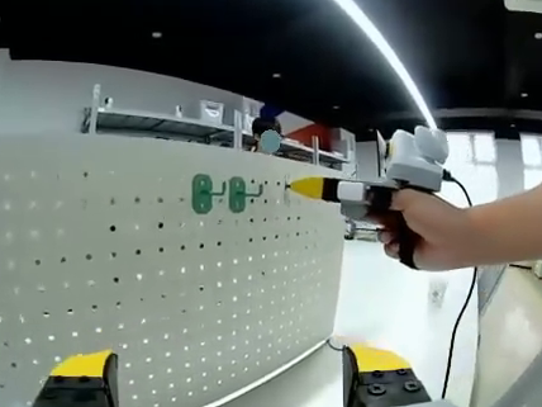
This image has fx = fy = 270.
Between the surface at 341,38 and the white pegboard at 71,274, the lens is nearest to the white pegboard at 71,274.
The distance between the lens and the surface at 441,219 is 9 in.
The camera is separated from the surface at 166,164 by 10 in.
